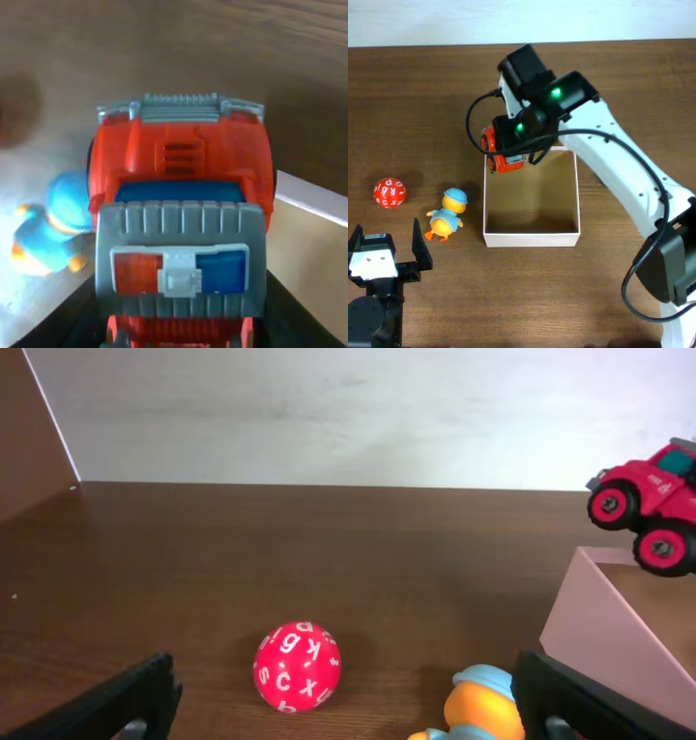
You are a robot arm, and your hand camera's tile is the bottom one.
left/right shift for the truck near 652,501: 0.185 meters right.
gripper centering move for the blue cap near 486,677: 0.091 meters right / 0.108 meters down.
jaw tips to the blue cap near 486,677 forward along the tool axis: 0.099 meters.
the truck near 652,501 forward distance from tips along the approach axis: 0.132 meters.
in-hand camera vertical offset from the gripper axis to the truck near 652,501: 0.003 meters up.
